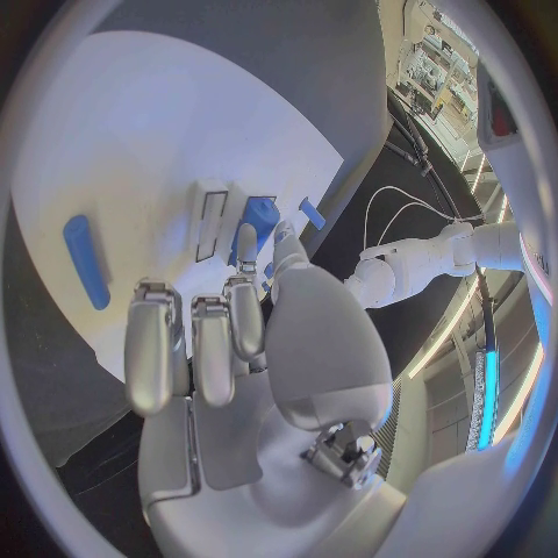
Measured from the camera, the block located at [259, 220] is 12 cm away.
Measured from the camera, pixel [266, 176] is 14 cm away.
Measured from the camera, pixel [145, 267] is 9 cm away.
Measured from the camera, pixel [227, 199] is 11 cm away.
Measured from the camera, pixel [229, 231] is 13 cm away.
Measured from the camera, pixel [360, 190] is 60 cm away.
